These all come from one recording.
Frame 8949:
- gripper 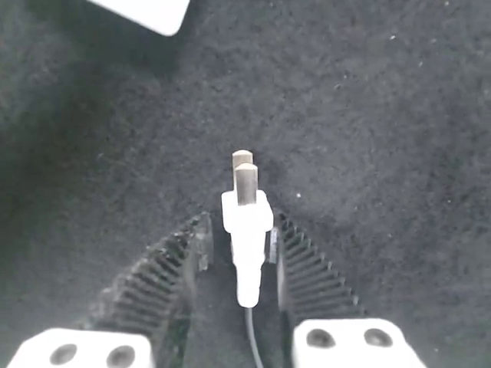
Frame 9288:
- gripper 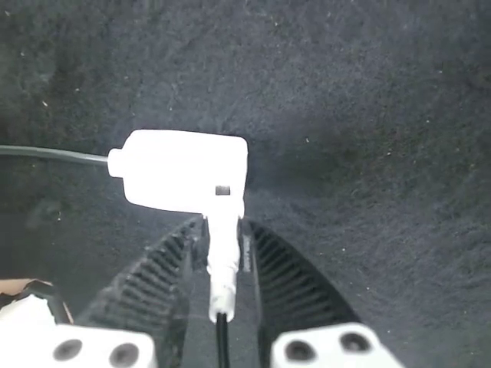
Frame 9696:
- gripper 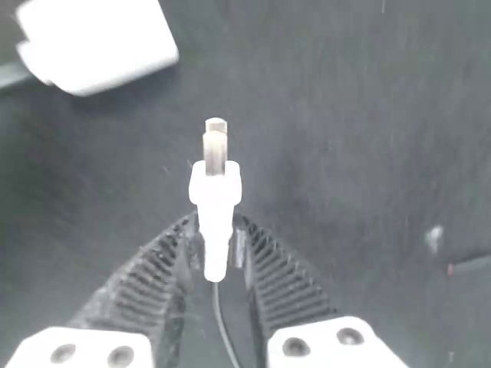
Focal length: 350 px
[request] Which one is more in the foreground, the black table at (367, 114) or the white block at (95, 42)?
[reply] the white block
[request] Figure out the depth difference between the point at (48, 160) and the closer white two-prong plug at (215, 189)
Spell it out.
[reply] four centimetres
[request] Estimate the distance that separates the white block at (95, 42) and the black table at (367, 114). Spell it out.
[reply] twelve centimetres
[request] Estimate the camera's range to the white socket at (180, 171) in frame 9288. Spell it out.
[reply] fourteen centimetres
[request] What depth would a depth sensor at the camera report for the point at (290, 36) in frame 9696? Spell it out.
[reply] fifteen centimetres
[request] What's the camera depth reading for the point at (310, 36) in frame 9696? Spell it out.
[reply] fifteen centimetres
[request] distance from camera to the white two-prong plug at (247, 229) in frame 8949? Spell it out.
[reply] eleven centimetres
